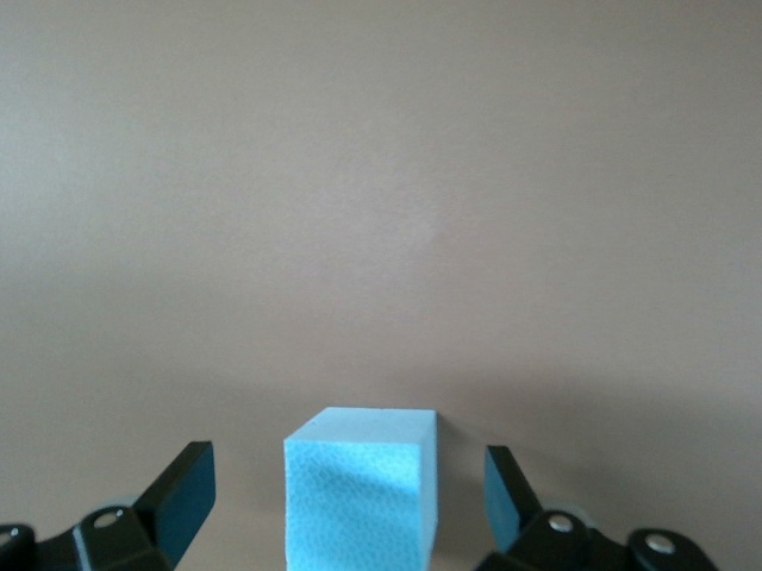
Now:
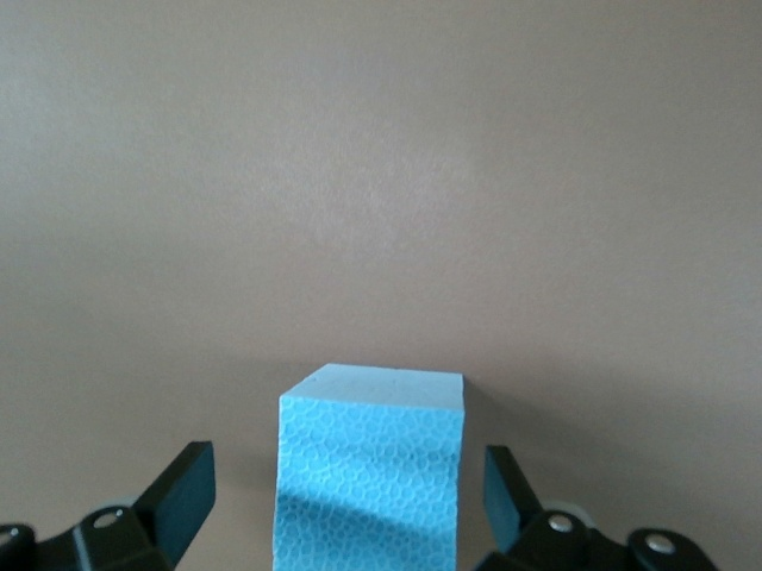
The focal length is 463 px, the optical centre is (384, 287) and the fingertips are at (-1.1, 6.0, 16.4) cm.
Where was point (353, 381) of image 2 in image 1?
[343, 422]
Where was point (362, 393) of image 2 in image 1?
[348, 432]
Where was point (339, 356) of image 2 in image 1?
[335, 390]
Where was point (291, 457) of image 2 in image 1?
[295, 486]
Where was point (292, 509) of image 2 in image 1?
[298, 525]
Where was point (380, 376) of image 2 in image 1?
[366, 416]
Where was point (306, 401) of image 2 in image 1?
[304, 443]
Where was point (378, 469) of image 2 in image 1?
[361, 493]
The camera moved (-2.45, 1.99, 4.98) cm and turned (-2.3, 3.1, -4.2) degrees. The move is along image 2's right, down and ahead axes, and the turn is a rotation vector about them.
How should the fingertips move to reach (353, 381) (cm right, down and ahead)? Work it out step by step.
Same point in image 1: (343, 422)
Lens distortion: small
Corrected for the turn = (343, 422) rotated by (2.3, -3.1, 4.2) degrees = (309, 399)
Disparity in x = 309 - 353 = -44 px
Pixels from centre = 309 - 384 = -75 px
Depth = (focal length × move right - pixels from centre × move ahead) / disparity = (463 × (-2.45) - (-75) × 4.98) / (-44) = (-1134.35 - (-373.5)) / (-44) = -760.85 / (-44) = 17.3 cm
Right of the camera = (x - centre x) × depth / focal length = (353 - 384) × 17.3 / 463 = -1.2 cm
Down from the camera = (y - centre y) × depth / focal length = (381 - 287) × 17.3 / 463 = 3.5 cm
From the fingertips = (right, down, depth) - fingertips = (-1.2, 3.5, 17.3) - (-1.1, 6.0, 16.4) = (-0.1, -2.5, 0.9) cm
Would closing now pinch that exact spot? no
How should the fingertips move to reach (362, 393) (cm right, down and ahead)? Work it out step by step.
Same point in image 1: (348, 432)
Lens distortion: small
Corrected for the turn = (348, 432) rotated by (2.3, -3.1, 4.2) degrees = (313, 409)
Disparity in x = 313 - 362 = -49 px
Pixels from centre = 313 - 384 = -71 px
Depth = (focal length × move right - pixels from centre × move ahead) / disparity = (463 × (-2.45) - (-71) × 4.98) / (-49) = (-1134.35 - (-353.58)) / (-49) = -780.77 / (-49) = 15.9 cm
Right of the camera = (x - centre x) × depth / focal length = (362 - 384) × 15.9 / 463 = -0.8 cm
Down from the camera = (y - centre y) × depth / focal length = (393 - 287) × 15.9 / 463 = 3.6 cm
From the fingertips = (right, down, depth) - fingertips = (-0.8, 3.6, 15.9) - (-1.1, 6.0, 16.4) = (0.3, -2.4, -0.5) cm
Would closing now pinch that exact spot? no
